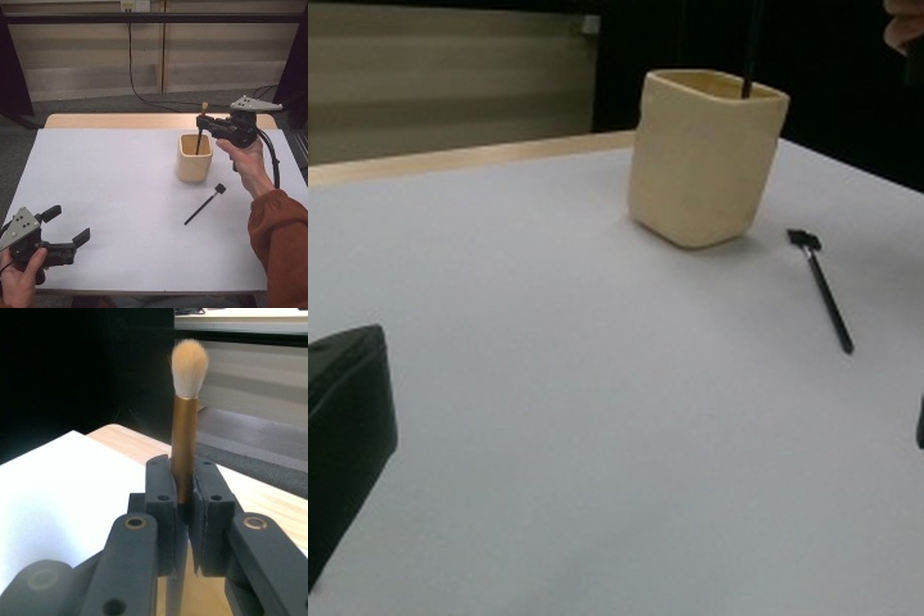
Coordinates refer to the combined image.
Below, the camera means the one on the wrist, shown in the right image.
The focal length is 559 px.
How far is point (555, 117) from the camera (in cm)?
185.3
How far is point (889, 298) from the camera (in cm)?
39.3
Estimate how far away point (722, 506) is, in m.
0.226
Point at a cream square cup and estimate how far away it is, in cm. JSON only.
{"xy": [707, 154], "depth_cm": 37.1}
